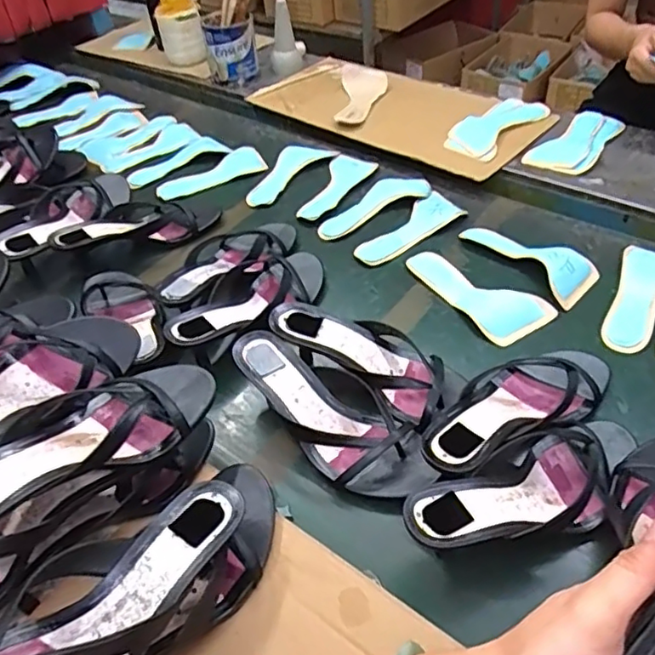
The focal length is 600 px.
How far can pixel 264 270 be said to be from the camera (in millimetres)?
794

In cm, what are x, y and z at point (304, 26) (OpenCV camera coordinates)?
(-9.4, -124.9, 247.6)

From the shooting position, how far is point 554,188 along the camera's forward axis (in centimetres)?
89.2

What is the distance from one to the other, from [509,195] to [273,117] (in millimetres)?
508

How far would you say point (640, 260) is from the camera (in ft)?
2.499

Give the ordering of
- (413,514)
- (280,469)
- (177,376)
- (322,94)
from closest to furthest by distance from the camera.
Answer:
(413,514) < (177,376) < (280,469) < (322,94)

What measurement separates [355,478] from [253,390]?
0.542 feet

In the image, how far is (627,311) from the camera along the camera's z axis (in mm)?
701

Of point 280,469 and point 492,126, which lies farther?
point 492,126

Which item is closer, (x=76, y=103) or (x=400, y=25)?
(x=76, y=103)

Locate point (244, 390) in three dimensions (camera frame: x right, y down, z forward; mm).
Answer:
(-93, 70, 668)

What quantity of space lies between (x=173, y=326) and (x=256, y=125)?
2.052 ft

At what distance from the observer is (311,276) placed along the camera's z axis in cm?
77.7

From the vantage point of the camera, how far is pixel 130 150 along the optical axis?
3.609 ft

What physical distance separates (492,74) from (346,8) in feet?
2.362

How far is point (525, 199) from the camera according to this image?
0.895 metres

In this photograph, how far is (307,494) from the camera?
58.3 cm

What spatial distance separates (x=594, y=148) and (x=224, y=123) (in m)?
0.670

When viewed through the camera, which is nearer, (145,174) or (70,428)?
(70,428)

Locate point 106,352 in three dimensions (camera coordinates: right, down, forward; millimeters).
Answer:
(-218, 25, 589)

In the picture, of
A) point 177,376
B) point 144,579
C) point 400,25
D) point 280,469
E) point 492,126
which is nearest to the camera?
point 144,579

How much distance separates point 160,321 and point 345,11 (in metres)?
2.149

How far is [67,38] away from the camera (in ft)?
4.821
